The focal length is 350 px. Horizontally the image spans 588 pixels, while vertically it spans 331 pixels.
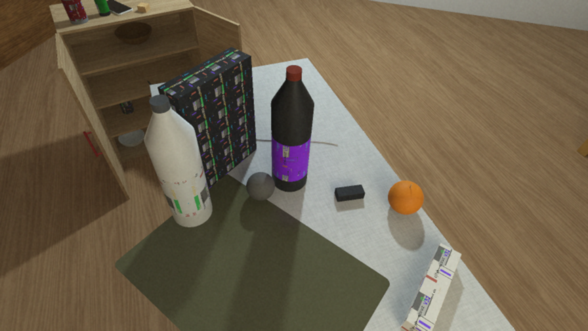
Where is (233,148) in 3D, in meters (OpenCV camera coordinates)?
(-0.146, -0.041, 0.840)

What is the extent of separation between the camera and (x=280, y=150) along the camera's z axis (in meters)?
0.742

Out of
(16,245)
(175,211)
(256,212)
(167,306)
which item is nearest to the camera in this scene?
(167,306)

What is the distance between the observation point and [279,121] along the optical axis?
0.684 meters

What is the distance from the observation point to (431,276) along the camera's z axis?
2.176 feet

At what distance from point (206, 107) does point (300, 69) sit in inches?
7.98

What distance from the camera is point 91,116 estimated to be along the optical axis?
58.82 inches

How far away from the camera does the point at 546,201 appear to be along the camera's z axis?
74.84 inches

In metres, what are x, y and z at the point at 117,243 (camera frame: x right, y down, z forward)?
(-0.833, 0.368, 1.633)

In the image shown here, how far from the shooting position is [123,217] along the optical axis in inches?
68.18

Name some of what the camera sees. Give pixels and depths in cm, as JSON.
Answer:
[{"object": "box", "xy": [349, 193], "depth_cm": 81.4}, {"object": "bottle", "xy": [178, 163], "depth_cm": 61.5}]

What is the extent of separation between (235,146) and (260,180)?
124 millimetres

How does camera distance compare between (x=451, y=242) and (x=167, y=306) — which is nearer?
(x=167, y=306)

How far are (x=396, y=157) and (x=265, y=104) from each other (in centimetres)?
125.5

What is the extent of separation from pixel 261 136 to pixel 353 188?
11.98 inches

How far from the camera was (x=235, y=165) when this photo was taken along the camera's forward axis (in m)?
0.884

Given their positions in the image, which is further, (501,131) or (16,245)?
(501,131)

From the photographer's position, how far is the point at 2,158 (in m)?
1.962
